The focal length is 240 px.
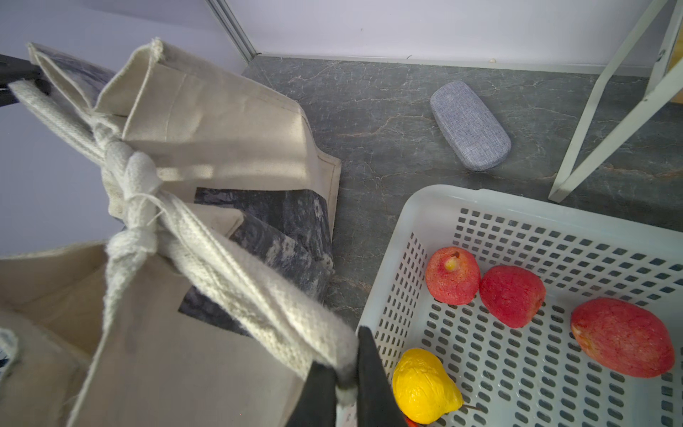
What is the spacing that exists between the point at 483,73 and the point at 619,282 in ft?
1.152

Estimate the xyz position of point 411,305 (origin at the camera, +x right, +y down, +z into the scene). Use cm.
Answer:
(7.4, 10.5, 26.8)

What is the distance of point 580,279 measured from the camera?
0.227 m

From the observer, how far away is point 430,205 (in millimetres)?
242

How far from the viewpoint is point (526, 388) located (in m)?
0.232

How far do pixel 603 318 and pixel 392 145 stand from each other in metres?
0.314

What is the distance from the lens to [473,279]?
0.797 feet

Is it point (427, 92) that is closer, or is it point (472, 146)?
point (472, 146)

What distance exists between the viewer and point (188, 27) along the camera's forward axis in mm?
603

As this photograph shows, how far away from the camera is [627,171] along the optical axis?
0.291 m

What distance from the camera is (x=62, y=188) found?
1.599ft

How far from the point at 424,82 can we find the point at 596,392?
0.451 m

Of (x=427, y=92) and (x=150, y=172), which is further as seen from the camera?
(x=427, y=92)

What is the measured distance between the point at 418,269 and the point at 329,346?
215 mm

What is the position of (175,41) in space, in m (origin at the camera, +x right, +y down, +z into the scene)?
(-0.418, -0.379, 0.589)

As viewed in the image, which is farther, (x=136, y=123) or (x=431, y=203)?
(x=431, y=203)

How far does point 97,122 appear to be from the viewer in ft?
0.519
